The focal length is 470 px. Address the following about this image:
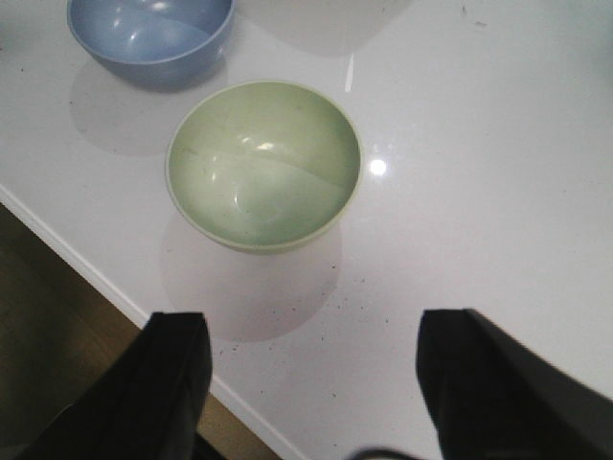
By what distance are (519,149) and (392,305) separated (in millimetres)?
179

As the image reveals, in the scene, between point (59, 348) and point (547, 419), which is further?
point (59, 348)

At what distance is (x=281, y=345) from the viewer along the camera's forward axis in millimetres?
324

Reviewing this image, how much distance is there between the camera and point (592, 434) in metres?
0.068

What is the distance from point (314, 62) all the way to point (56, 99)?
0.229m

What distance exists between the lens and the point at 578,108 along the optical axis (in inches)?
16.47

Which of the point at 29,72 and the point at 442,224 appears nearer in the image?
the point at 442,224

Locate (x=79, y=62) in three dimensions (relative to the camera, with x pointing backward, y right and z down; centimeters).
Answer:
(-43.2, -20.3, -14.2)

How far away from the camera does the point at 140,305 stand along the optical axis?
0.335 m

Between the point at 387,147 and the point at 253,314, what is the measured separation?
178mm

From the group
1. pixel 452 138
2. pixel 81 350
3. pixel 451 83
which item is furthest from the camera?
pixel 81 350

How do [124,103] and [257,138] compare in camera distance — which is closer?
[257,138]

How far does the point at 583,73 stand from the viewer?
437mm

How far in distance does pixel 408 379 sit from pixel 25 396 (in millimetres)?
987

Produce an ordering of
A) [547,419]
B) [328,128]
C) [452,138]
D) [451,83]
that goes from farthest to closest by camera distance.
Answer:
1. [451,83]
2. [452,138]
3. [328,128]
4. [547,419]

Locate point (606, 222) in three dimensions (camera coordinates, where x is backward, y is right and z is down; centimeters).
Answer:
(-36.9, 23.5, 0.3)

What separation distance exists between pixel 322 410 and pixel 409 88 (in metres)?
0.281

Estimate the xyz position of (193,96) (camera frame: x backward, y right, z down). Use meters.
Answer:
(-0.418, -0.097, -0.108)

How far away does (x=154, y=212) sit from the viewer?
0.367 metres

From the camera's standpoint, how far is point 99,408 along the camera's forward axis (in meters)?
0.081

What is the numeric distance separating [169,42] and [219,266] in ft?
0.750

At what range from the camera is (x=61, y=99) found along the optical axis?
0.413 meters

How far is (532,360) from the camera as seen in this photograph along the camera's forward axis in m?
0.088
